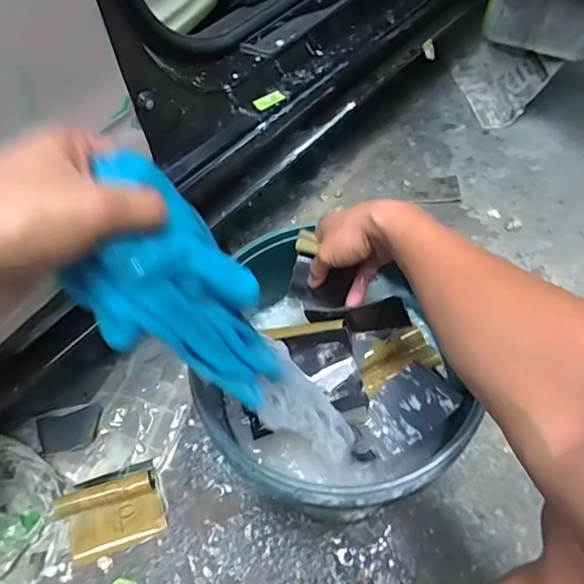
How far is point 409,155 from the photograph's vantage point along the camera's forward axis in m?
1.055

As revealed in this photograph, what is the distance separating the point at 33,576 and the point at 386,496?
0.554 metres

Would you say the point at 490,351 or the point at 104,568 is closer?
the point at 490,351

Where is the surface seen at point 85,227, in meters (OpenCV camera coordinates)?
(-0.101, -0.031, 0.233)

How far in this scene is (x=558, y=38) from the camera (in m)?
0.963

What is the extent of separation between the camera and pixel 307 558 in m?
0.650

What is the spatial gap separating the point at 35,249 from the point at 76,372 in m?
0.722

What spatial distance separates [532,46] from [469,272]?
938 mm

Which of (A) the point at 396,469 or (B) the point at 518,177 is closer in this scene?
(A) the point at 396,469

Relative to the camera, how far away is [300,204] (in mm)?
1021

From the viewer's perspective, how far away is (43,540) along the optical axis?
26.90 inches

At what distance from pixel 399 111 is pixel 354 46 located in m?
0.315

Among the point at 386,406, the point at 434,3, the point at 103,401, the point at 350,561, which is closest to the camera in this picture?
the point at 386,406

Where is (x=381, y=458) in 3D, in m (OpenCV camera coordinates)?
(0.098, 0.182, 0.517)

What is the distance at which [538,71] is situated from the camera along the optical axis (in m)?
1.015

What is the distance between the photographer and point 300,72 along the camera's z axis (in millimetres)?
809

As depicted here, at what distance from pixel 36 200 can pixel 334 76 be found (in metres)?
0.723

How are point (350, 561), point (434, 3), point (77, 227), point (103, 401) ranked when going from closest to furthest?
point (77, 227) → point (350, 561) → point (103, 401) → point (434, 3)

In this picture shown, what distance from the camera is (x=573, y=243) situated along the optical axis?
35.48 inches

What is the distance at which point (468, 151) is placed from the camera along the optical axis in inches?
40.54

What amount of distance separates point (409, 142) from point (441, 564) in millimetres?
836

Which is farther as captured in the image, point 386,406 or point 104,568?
point 104,568

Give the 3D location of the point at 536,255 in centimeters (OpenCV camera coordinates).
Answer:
(45.3, -6.7, 88.3)
